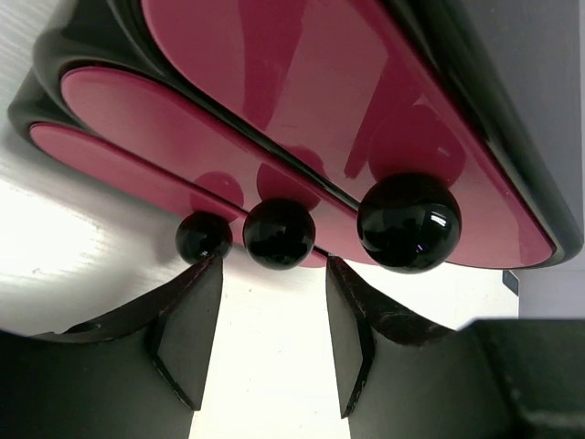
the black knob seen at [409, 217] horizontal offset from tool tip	1.5 inches to the right
